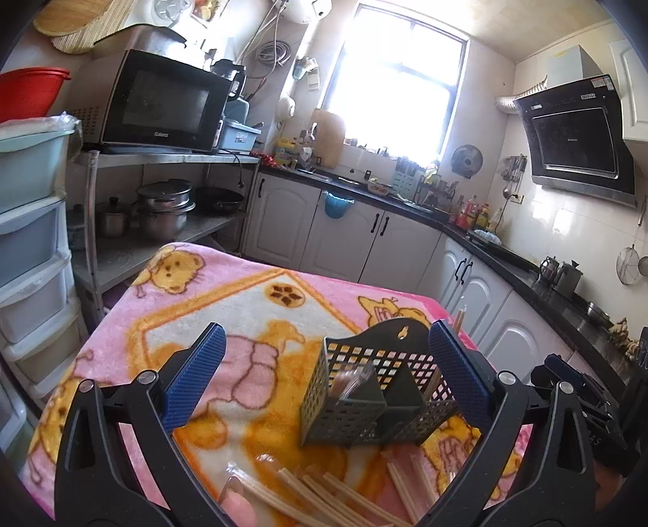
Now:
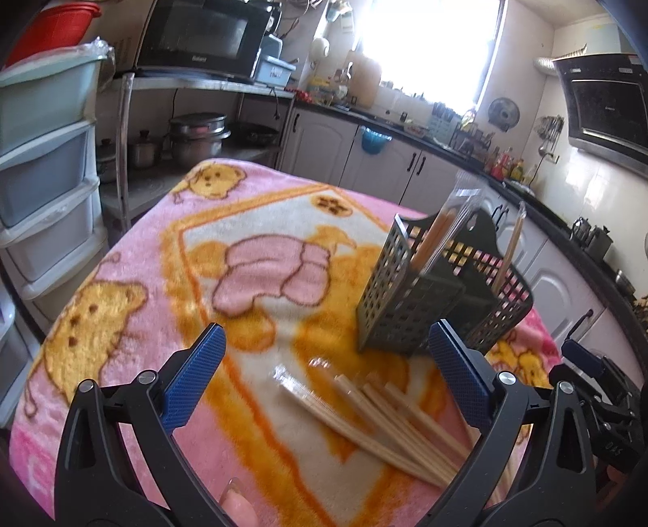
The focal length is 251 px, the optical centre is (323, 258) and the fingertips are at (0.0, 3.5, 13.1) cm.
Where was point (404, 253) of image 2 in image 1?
[325, 381]
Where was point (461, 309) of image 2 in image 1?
[389, 415]
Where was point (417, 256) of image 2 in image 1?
[335, 384]
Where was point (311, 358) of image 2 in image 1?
[258, 454]
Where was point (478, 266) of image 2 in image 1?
[414, 367]
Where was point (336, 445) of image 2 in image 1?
[281, 521]
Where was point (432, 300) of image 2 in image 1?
[357, 413]
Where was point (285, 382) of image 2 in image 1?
[236, 474]
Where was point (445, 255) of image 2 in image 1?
[378, 363]
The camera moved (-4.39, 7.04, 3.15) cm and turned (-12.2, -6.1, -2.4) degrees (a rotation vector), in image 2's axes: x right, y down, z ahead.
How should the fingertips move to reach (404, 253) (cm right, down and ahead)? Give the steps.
In image 1: (325, 381)
Lens distortion: too large to triangulate
Depth ≈ 19.4 cm
Right of the camera ≈ 6.6 cm
Down from the camera ≈ -0.4 cm
From the fingertips = (right, down, depth) - fingertips = (6.6, -0.4, 19.4) - (0.0, 3.5, 13.1) = (6.6, -3.9, 6.3) cm
Between the fingers? no
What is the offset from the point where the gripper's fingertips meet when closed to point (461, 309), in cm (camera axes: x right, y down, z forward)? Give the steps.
In image 1: (389, 415)
Lens distortion: too large to triangulate
Depth ≈ 20.9 cm
Right of the camera ≈ 13.2 cm
Down from the camera ≈ 4.9 cm
From the fingertips = (right, down, depth) - fingertips = (13.2, 4.9, 20.9) - (0.0, 3.5, 13.1) = (13.2, 1.4, 7.8) cm
Between the fingers? no
